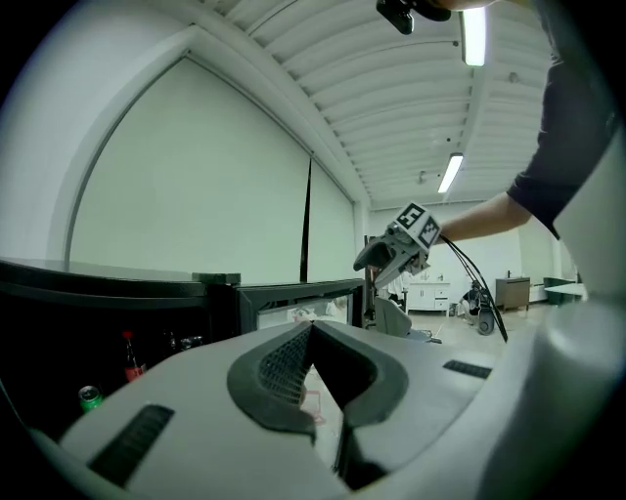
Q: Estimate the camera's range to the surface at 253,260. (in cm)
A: 107.0 cm
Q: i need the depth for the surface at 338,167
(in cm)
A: 209.5 cm
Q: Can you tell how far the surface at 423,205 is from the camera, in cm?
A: 316.3 cm
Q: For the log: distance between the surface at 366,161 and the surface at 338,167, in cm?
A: 62.7 cm
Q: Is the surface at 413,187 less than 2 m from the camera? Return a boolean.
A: False
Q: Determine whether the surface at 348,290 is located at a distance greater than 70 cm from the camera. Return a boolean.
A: False
